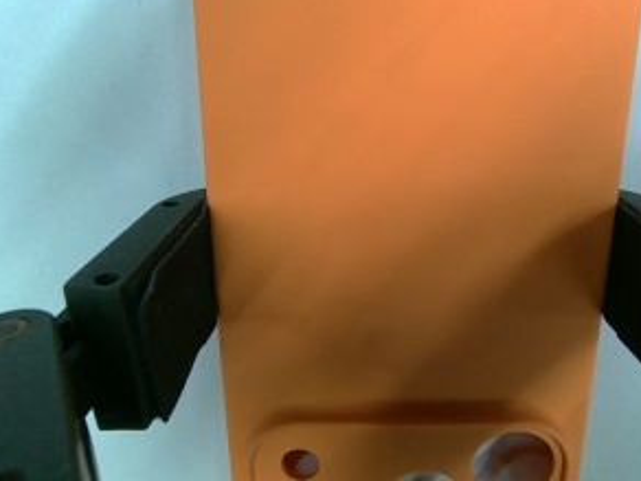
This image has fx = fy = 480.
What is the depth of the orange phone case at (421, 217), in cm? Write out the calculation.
Physical size ≈ 6.8 cm
Edge pixels: (214, 217), (611, 217)
Apparent size = 611 - 214 = 397 px
Distance = focal length · physical size / apparent size = 480 · 6.8 / 397 = 8.2 cm
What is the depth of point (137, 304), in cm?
6.2
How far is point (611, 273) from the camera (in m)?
0.09
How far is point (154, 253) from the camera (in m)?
0.07
